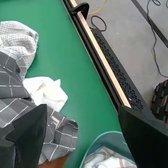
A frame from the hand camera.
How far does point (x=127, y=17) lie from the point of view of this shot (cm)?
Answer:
184 cm
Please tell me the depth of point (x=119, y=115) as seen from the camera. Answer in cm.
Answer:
11 cm
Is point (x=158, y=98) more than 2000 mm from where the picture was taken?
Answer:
No
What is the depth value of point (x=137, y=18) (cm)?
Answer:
186 cm
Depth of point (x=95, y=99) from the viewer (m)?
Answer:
0.43 m
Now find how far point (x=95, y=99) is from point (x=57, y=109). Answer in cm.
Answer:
12 cm
